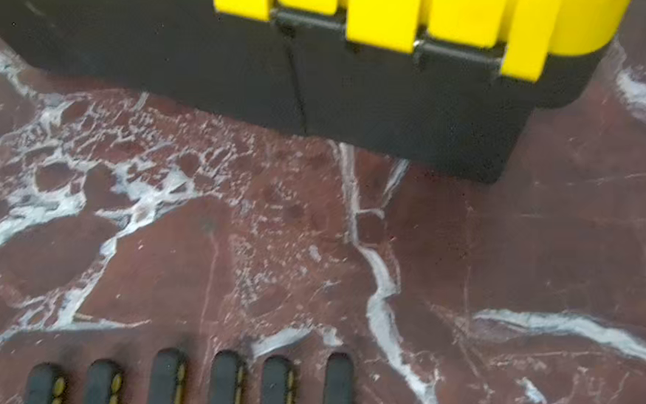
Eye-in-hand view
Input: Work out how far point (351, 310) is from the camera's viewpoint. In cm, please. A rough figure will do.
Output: 27
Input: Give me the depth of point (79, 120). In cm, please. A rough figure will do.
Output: 35
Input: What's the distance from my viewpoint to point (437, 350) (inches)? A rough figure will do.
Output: 10
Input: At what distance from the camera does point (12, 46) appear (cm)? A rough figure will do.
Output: 34
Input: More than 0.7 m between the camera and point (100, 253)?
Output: No
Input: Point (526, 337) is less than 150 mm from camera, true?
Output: No
